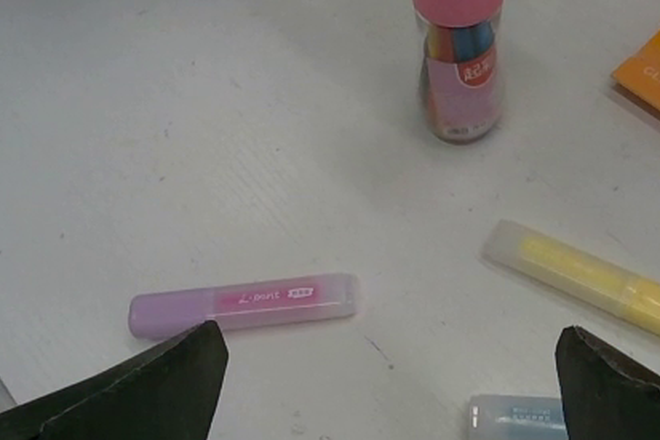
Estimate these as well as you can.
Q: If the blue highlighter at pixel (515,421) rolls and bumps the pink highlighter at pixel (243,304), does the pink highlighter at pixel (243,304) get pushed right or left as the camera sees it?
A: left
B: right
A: A
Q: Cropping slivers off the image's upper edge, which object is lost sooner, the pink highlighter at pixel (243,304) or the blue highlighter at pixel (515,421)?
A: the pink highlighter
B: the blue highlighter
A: A
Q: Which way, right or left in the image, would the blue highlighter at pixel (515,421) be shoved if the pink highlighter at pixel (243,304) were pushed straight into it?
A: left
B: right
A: B
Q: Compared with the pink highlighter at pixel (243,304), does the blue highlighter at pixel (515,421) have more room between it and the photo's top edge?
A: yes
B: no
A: A
